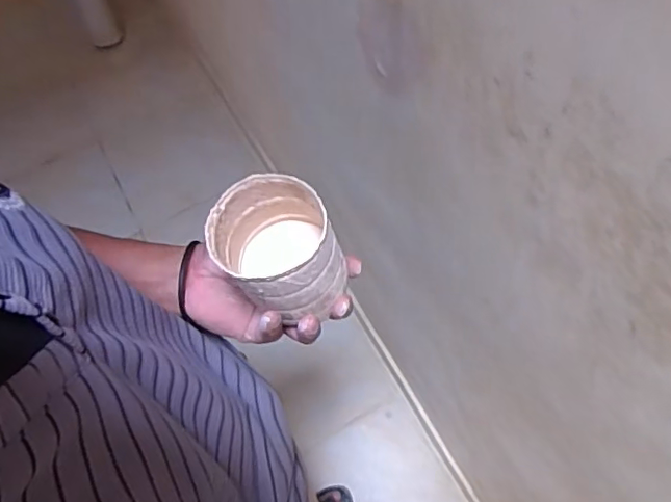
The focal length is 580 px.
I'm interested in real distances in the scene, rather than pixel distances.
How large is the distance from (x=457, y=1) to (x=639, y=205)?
200mm

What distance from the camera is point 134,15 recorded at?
6.722ft

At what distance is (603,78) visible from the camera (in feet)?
1.10

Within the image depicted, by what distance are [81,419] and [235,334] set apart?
23.6 centimetres

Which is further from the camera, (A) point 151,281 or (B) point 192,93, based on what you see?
(B) point 192,93

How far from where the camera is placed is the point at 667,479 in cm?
48.3

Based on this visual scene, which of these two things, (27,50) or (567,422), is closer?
(567,422)

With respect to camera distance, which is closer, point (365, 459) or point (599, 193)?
point (599, 193)

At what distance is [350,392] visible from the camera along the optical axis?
1.46m

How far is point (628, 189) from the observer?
0.36 metres

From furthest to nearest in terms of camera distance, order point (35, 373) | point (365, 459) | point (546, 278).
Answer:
1. point (365, 459)
2. point (546, 278)
3. point (35, 373)

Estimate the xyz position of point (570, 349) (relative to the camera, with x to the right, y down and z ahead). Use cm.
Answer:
(21.5, 9.1, 52.6)

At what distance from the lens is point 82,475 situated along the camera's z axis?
0.24 metres

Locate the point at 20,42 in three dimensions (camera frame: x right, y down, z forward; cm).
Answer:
(-106.2, -70.5, 198.8)

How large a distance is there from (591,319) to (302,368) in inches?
43.24

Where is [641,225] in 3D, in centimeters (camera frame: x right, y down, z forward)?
(19.6, -1.7, 36.7)

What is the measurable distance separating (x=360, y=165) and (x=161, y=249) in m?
0.38

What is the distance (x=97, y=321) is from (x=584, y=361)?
0.41 m

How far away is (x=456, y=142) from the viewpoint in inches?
21.52

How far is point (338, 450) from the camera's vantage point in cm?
140.3

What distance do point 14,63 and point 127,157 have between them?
1.653ft

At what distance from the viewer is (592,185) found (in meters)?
0.39

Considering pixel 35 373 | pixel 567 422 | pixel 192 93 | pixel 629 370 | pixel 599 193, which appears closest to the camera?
pixel 35 373
